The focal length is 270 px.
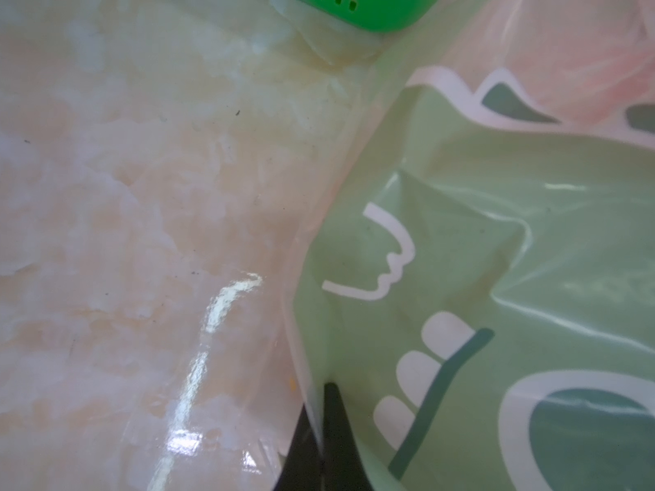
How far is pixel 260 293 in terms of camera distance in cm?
13.4

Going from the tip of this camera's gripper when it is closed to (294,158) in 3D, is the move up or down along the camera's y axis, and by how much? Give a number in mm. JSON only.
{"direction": "up", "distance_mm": 91}

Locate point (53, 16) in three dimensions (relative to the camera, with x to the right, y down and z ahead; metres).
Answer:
(-0.131, -0.102, 0.128)

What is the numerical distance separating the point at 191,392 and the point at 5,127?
0.141 meters

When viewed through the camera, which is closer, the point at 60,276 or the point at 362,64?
the point at 60,276

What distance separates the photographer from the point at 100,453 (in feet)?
0.392

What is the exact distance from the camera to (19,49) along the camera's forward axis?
0.125 meters

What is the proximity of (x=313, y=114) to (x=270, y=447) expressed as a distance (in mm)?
155

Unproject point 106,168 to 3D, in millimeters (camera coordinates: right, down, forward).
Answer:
(-104, -34, 127)

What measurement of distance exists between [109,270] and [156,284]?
2.1 centimetres

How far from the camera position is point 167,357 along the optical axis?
0.412 ft

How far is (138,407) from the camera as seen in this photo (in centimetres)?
12.3

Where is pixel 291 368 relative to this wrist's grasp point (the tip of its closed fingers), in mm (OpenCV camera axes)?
(-17, 6, 38)

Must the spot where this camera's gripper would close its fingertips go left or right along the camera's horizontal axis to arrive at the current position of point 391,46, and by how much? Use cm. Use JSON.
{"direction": "right", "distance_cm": 3.6}

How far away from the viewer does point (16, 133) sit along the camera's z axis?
123mm

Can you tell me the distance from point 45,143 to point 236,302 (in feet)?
0.364

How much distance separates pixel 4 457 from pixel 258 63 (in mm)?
200

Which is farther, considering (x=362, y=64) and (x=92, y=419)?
(x=362, y=64)

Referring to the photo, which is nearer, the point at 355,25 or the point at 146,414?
the point at 146,414

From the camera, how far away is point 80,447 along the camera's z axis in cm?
11.8

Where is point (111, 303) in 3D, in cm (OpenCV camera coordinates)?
(-9.8, 2.5, 12.4)

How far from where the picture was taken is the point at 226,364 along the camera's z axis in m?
0.129

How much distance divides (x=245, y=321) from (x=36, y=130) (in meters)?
0.126

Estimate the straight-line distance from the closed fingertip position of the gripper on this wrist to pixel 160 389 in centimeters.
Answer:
8.1

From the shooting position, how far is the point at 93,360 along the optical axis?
0.121 metres
